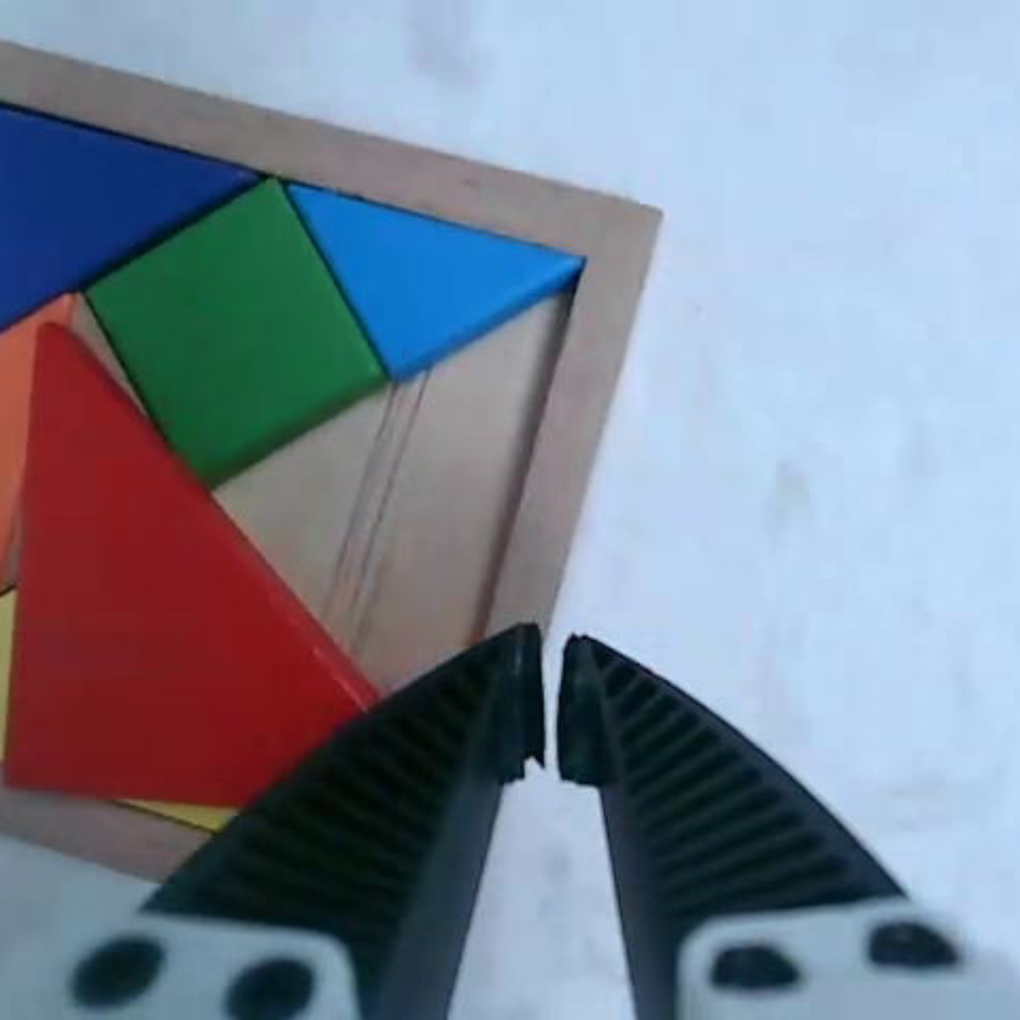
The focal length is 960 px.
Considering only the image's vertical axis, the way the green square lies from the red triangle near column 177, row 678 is up.
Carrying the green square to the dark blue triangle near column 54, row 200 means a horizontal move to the left in the frame.
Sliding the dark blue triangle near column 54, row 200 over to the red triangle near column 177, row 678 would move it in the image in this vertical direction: down.
